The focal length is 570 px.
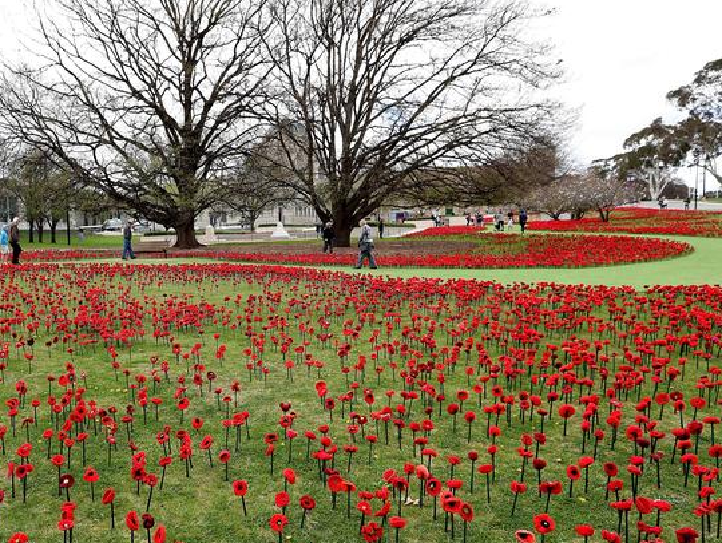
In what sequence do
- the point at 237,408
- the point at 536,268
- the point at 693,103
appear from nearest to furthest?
the point at 237,408 < the point at 536,268 < the point at 693,103

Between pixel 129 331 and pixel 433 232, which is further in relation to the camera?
pixel 433 232

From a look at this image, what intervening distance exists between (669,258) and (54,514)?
1952 centimetres

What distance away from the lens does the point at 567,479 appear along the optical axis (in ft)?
12.1

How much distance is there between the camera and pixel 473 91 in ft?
85.2

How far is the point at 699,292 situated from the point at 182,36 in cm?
2941

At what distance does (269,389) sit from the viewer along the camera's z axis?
551 cm

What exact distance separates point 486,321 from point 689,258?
575 inches

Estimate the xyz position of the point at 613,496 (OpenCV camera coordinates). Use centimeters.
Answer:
(152, 136, 349)

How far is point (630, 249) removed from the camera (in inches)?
786

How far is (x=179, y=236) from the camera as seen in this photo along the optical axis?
105ft

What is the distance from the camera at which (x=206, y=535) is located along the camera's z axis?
3.06m

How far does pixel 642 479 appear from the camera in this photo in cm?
367

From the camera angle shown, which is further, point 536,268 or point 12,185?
point 12,185

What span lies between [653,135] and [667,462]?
87688 mm

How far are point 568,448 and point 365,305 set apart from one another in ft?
18.2

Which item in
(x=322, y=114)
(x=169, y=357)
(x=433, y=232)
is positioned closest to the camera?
(x=169, y=357)

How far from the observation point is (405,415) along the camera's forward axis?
4844mm

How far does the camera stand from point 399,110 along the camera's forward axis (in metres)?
28.1

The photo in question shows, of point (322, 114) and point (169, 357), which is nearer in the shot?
point (169, 357)

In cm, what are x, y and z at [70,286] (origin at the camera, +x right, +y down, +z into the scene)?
(-668, 35, 1295)

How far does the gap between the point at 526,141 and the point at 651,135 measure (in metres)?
67.2

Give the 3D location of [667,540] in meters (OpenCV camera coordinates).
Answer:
(1.61, 1.41, 3.04)
